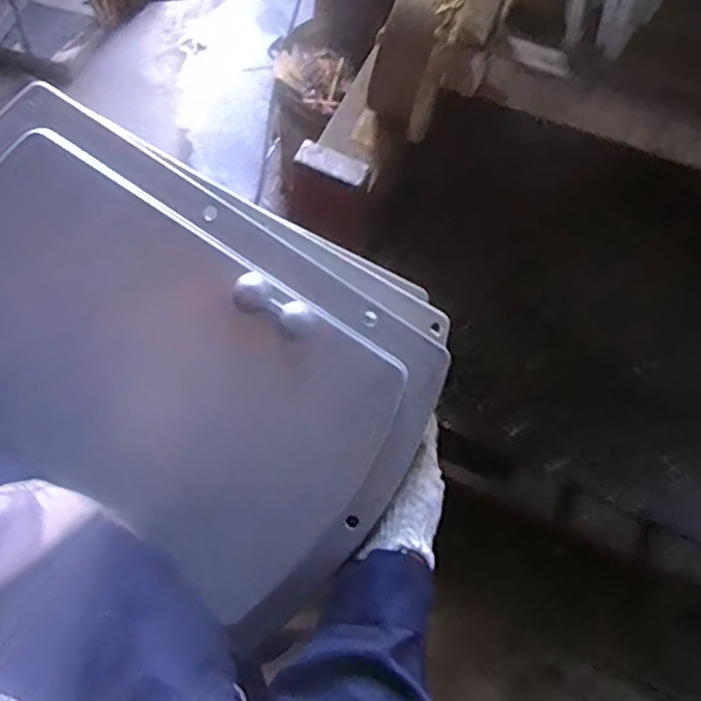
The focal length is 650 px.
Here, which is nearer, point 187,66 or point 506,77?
point 506,77

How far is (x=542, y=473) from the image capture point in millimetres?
1230

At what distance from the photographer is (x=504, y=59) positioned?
56.1 cm

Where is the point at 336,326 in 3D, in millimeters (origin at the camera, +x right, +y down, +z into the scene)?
(-10, -16, 430)

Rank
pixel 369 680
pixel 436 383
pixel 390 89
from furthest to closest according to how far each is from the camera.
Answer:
pixel 390 89, pixel 436 383, pixel 369 680

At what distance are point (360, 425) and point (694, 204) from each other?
114.6 cm

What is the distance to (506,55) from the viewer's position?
0.56 m

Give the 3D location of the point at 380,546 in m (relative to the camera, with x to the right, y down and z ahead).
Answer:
(0.018, 0.134, 0.460)

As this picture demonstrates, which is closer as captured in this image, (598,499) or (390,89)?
(390,89)

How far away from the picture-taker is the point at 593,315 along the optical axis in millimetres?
1347

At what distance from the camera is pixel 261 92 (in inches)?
68.57

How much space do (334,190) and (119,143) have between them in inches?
40.27

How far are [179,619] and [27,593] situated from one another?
8.1cm

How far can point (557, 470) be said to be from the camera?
1.24 m

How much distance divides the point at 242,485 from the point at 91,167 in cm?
23.6

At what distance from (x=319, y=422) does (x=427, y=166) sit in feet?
3.51

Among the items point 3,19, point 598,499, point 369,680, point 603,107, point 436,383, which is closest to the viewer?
point 369,680

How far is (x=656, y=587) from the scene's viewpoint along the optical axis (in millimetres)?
1251

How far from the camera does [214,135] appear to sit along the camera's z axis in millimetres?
1691

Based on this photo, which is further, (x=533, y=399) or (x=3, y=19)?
(x=3, y=19)

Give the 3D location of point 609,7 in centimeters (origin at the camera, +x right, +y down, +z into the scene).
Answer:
(19.3, -25.9, 50.1)

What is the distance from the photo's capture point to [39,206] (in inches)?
16.13

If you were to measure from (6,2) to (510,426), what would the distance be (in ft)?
5.66
